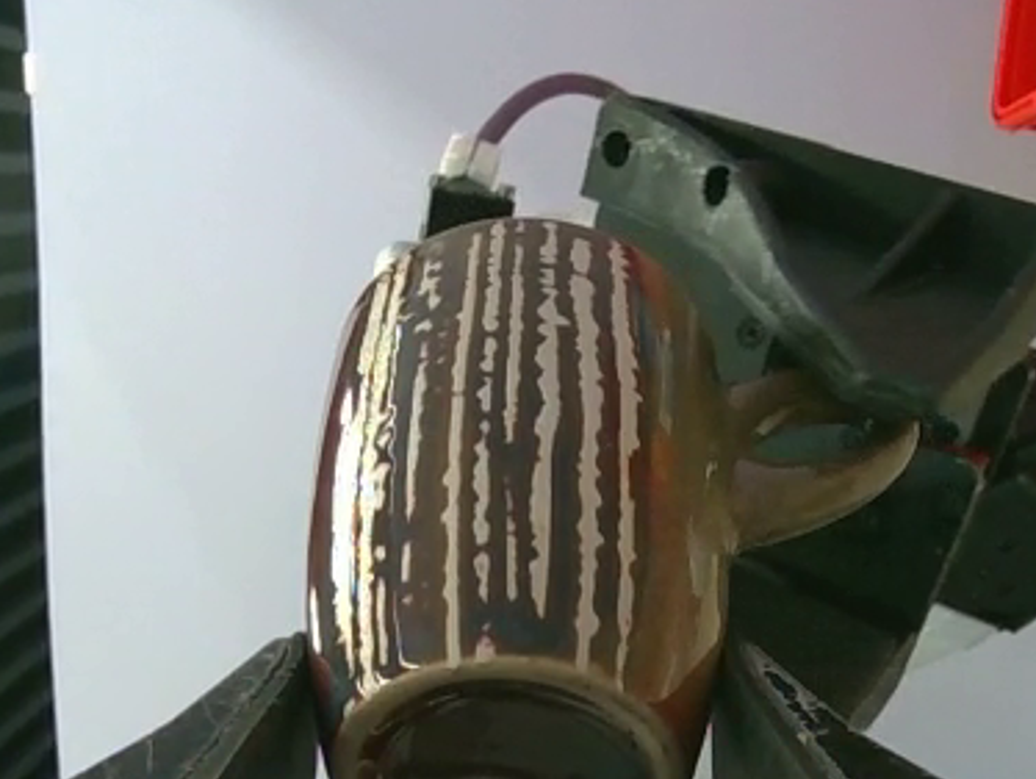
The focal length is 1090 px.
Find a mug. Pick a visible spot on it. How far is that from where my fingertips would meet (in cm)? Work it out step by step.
Where the fingertips would meet: pixel (518, 650), depth: about 14.9 cm
Mug: pixel (541, 480), depth: about 12.6 cm
Forward = object depth - fingertip depth = 12.6 - 14.9 = -2.3 cm
Right of the fingertips: about 0.3 cm
Down from the fingertips: about -2.2 cm
Straight-line distance = sqrt(forward^2 + right^2 + down^2) = sqrt((-2.3)^2 + 0.3^2 + (-2.2)^2) = 3.2 cm
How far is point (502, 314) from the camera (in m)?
0.137
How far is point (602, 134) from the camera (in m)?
0.234
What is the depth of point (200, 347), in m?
0.875
